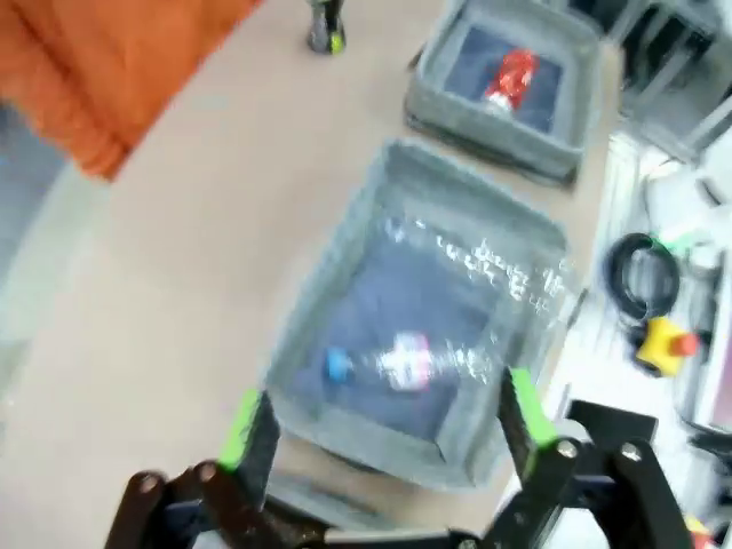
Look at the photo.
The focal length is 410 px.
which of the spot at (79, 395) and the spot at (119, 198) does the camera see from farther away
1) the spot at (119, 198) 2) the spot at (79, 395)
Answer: 1
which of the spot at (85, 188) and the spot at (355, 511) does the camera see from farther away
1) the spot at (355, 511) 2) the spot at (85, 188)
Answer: 2
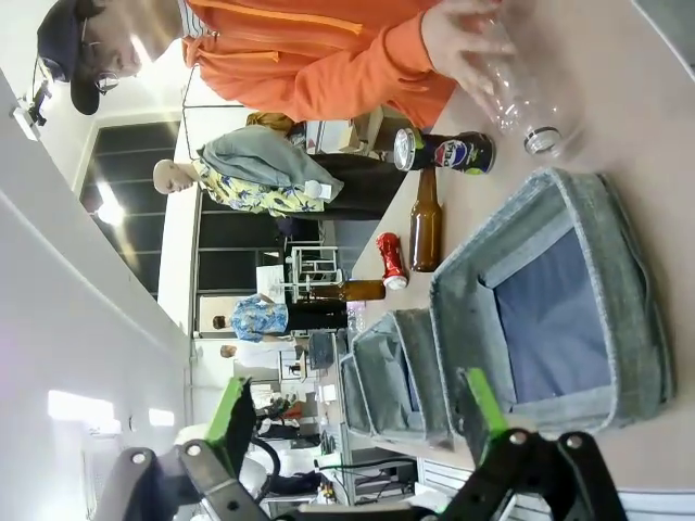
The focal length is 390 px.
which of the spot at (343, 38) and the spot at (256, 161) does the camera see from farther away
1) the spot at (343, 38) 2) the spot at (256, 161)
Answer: 2
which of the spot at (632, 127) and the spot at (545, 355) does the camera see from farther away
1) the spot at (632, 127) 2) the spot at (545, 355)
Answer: 2
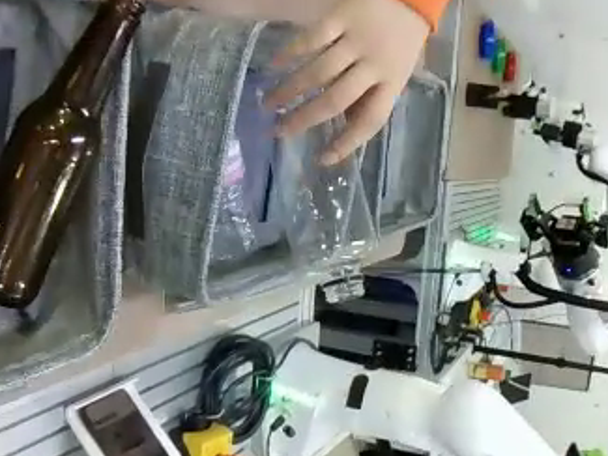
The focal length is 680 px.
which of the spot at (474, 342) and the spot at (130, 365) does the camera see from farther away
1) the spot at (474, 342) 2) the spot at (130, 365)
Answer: 1
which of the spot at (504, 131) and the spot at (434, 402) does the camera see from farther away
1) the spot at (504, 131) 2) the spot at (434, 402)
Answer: 1
